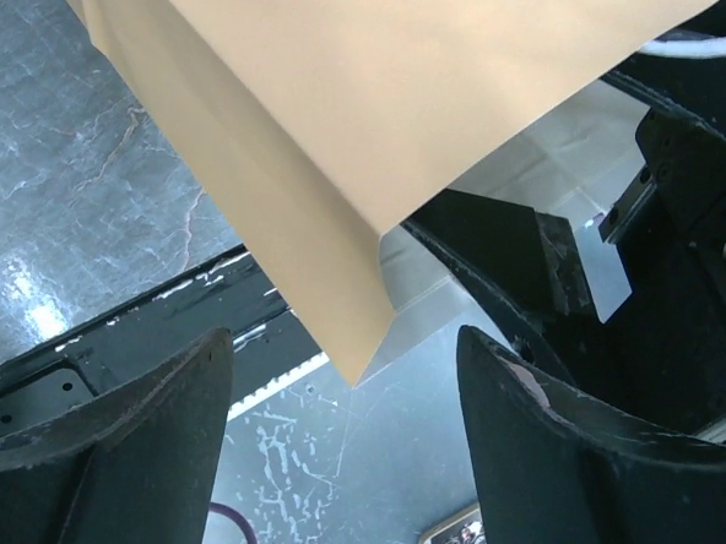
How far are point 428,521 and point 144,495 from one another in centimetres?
60.5

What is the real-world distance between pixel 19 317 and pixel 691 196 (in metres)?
0.359

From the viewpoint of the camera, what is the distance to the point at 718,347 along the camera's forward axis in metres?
0.135

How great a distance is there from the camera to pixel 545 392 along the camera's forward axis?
0.097 m

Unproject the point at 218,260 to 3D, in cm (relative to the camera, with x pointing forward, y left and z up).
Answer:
(38.5, 10.6, 0.9)

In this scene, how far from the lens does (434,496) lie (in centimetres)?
61.1

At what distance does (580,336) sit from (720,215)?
0.174 ft

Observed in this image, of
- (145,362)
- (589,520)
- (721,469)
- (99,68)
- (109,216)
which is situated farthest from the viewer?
(145,362)

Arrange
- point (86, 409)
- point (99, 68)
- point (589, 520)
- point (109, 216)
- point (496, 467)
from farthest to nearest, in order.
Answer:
point (109, 216), point (99, 68), point (496, 467), point (86, 409), point (589, 520)

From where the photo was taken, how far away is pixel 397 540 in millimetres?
602

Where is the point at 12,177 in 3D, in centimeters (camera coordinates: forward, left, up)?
(30.0, 20.4, 5.5)

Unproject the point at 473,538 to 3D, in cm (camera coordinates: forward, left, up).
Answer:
(65.4, -13.7, -33.0)

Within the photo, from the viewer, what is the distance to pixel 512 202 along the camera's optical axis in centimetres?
21.2

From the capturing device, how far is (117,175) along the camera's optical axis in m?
0.330

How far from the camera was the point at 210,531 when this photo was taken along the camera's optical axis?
45.9 centimetres

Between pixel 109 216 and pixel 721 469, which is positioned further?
pixel 109 216

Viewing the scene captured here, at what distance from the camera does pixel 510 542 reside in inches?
3.94

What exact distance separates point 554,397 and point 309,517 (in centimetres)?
48.3

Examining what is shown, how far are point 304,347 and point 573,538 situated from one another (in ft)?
1.256

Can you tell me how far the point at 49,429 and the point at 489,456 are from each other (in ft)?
0.275

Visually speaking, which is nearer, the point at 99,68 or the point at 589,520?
the point at 589,520

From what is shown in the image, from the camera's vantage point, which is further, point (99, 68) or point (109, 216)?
point (109, 216)

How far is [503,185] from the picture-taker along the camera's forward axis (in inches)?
8.97
